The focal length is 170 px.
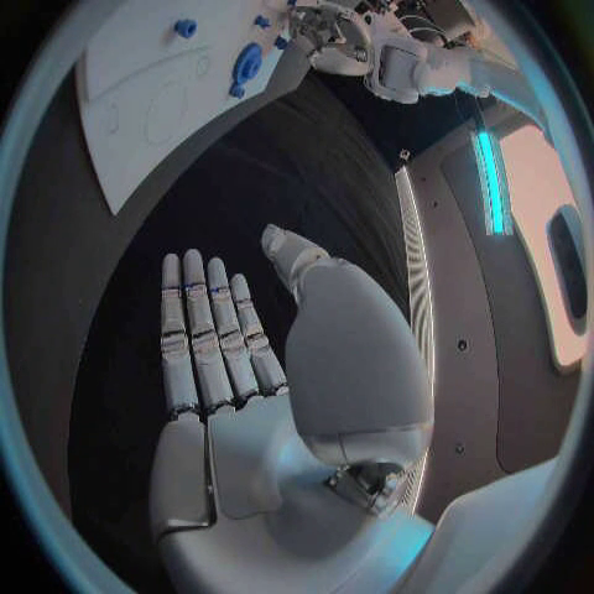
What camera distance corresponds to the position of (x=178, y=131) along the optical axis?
145 millimetres

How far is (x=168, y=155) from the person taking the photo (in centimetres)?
15.5

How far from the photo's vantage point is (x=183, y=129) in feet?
0.495
